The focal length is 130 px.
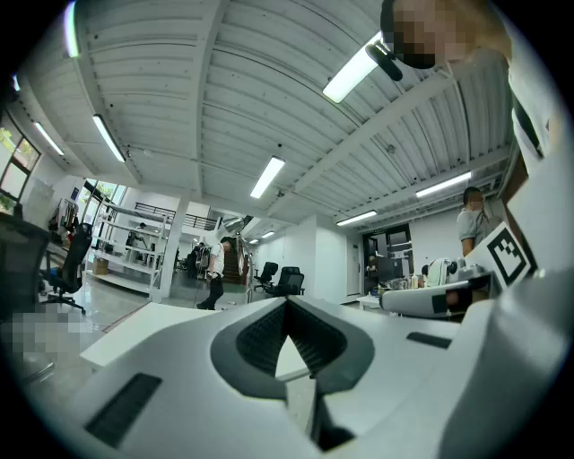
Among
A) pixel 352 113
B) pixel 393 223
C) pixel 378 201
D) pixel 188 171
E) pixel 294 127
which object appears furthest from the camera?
pixel 393 223

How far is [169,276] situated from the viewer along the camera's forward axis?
261.4 centimetres

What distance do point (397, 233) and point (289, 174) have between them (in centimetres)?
453.1

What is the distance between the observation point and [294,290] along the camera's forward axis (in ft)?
9.596

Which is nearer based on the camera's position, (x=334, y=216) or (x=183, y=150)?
(x=183, y=150)

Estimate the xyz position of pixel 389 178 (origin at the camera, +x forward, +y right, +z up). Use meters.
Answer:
(2.389, 2.196, 1.092)

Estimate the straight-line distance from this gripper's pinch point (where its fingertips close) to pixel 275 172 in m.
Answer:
2.133

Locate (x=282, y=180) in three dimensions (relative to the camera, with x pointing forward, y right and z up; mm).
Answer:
(2881, -88, 1085)

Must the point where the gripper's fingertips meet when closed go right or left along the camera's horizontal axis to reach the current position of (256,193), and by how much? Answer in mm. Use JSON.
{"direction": "left", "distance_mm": 607}

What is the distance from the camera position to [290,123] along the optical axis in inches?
62.72

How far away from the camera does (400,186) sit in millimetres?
2559

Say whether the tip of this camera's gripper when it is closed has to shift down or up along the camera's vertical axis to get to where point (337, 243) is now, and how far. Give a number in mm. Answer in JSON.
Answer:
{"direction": "down", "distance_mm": 418}

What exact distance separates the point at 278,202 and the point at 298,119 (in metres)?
2.200

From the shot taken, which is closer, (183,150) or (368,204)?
(183,150)

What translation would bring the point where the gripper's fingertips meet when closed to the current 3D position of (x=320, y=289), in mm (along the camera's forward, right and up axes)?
(3627, 983, -1701)

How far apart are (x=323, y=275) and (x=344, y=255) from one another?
4.093ft

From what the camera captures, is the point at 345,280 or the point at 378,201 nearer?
the point at 378,201

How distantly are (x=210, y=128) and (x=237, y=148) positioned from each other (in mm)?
547

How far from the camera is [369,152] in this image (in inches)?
74.66

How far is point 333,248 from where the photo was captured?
14.161 feet

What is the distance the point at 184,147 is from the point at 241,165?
3.753 feet

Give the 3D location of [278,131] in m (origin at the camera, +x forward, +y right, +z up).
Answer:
(1.730, -0.124, 1.448)

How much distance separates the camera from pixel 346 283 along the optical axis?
14.262 feet

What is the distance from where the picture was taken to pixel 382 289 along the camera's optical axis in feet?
4.864

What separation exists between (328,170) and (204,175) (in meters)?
2.737

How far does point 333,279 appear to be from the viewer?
4060mm

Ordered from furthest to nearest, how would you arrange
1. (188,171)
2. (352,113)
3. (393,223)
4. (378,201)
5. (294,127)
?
(393,223) > (378,201) > (188,171) > (294,127) > (352,113)
